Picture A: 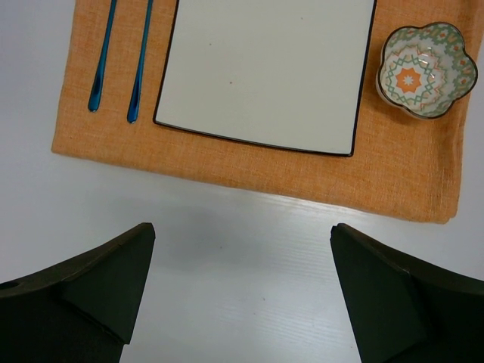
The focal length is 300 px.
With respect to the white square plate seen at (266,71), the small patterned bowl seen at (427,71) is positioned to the right in the frame.
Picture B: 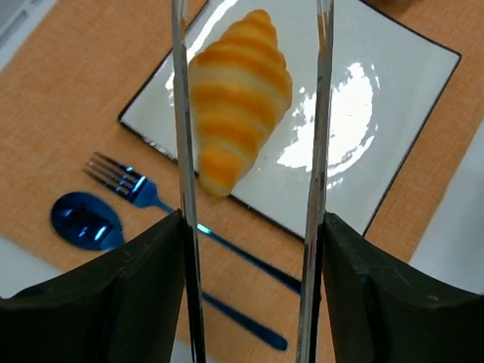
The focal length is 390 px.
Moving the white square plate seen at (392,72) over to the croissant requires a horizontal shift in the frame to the left.
